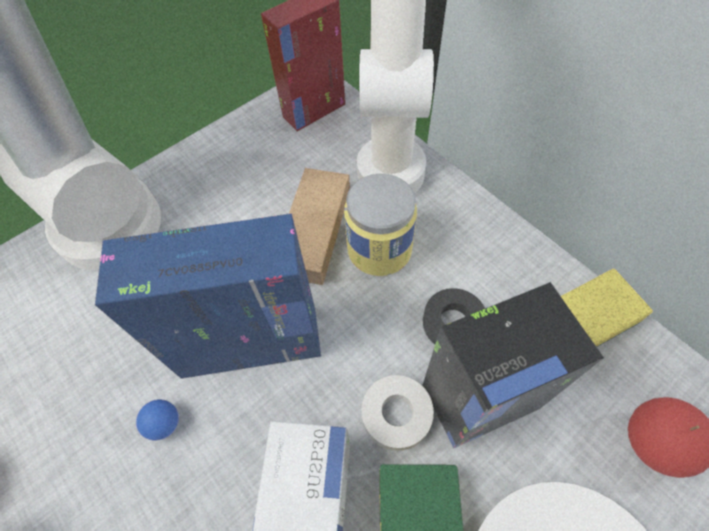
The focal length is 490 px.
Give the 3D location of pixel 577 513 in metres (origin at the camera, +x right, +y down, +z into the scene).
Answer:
(0.203, 0.227, 0.442)

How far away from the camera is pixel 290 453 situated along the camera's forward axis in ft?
1.357

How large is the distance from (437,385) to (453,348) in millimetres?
100

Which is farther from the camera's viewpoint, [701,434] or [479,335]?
[701,434]

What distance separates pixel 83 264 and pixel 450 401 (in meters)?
0.455

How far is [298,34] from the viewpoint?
587 millimetres

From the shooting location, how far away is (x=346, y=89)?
74.7 centimetres

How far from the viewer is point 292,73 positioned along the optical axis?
0.623m

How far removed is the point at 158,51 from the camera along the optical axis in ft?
7.173

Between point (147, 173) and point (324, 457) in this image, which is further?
point (147, 173)

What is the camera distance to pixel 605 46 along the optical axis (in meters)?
0.731

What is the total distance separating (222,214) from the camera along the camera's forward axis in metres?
0.636

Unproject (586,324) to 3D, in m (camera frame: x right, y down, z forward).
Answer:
(0.244, 0.062, 0.512)

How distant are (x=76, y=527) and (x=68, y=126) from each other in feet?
1.263

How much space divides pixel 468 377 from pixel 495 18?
2.419 feet

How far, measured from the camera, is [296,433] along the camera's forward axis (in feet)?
1.384

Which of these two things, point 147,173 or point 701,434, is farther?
point 147,173
